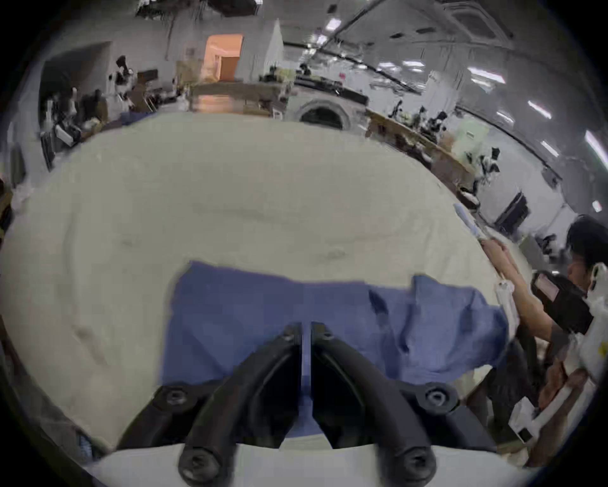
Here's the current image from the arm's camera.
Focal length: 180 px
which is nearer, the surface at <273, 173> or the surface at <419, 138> the surface at <273, 173>
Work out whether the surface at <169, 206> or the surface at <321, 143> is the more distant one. the surface at <321, 143>
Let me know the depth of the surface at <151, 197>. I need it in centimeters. 21.5 cm
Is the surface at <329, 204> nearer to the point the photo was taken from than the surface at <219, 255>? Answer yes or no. no
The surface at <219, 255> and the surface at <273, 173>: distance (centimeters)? 21.5 cm
